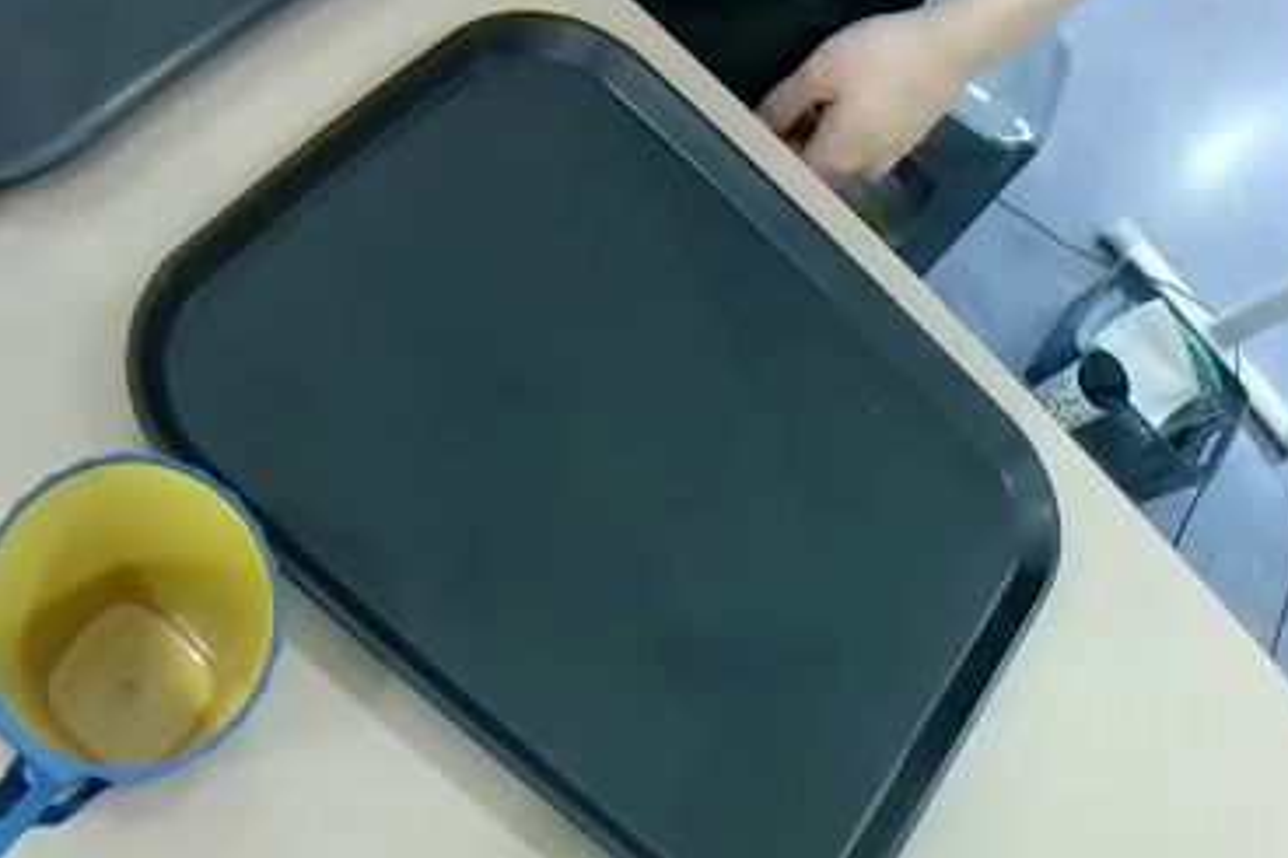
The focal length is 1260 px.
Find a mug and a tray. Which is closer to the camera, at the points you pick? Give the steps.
Mug: at (127, 583), depth ~ 35.4 cm
Tray: at (547, 390), depth ~ 46.2 cm
Depths: 35.4 < 46.2
Closer: mug
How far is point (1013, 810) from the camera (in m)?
0.528
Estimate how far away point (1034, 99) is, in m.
1.328
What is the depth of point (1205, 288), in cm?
202.8
